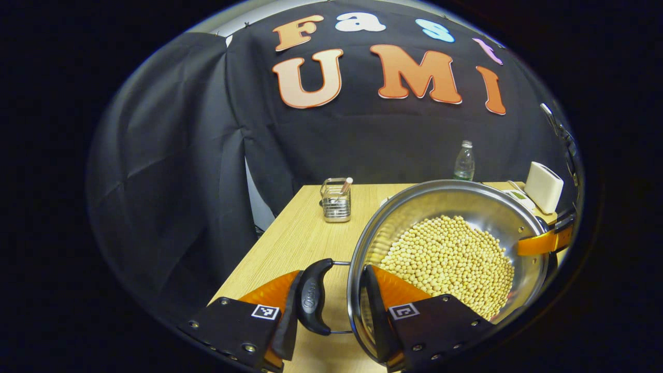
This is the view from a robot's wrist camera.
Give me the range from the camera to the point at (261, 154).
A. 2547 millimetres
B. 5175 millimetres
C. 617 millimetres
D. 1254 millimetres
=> C.
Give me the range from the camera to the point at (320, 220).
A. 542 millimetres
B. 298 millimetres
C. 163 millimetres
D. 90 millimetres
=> B.
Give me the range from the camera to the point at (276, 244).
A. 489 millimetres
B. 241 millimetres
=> B.
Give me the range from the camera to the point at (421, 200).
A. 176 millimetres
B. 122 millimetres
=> A.
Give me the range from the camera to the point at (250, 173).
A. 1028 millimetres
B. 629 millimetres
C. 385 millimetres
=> B.
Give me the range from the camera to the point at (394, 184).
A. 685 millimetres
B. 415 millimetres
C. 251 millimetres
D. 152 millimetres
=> B.
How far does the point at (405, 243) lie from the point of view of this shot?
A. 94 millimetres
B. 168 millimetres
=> B.
